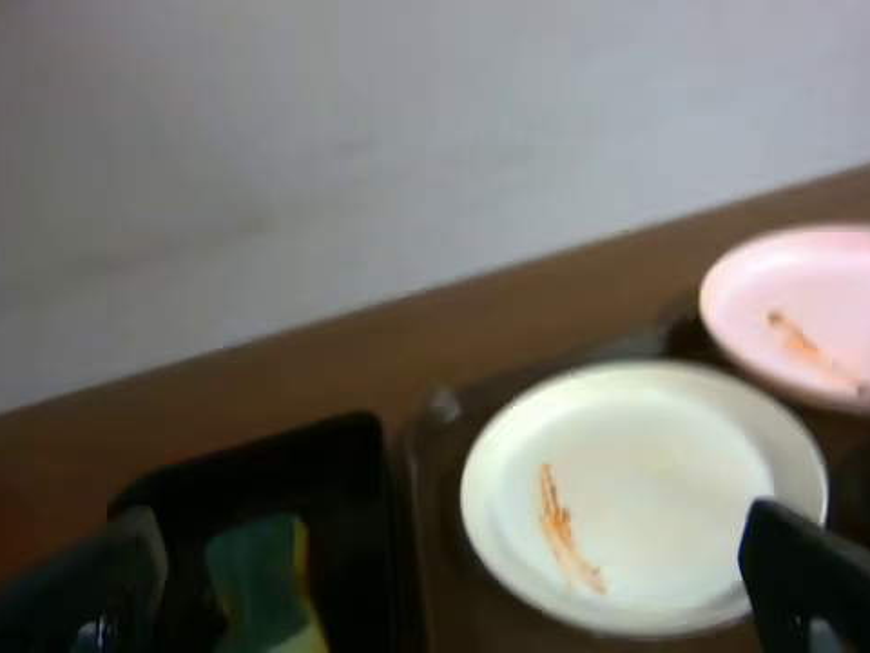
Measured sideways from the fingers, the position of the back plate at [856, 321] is 27.1 centimetres to the right.
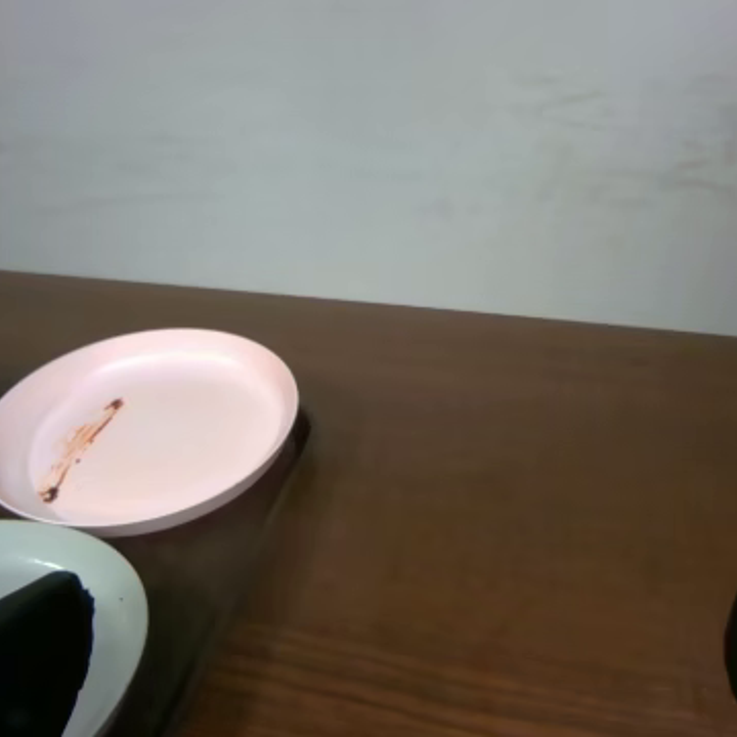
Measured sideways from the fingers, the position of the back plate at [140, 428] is 17.4 centimetres to the left.
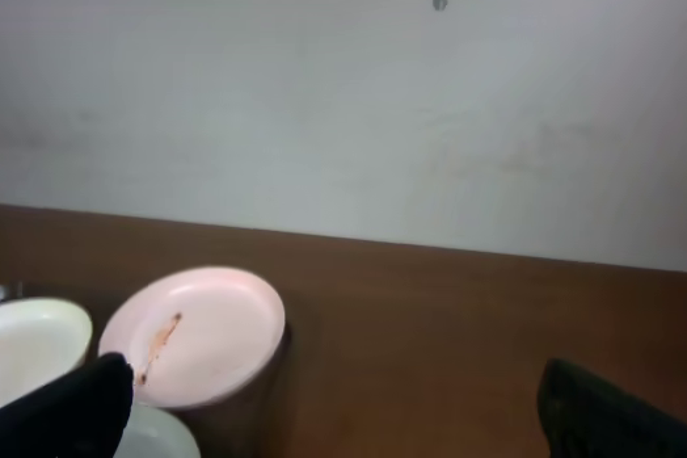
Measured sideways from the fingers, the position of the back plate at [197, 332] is 14.9 centimetres to the left.
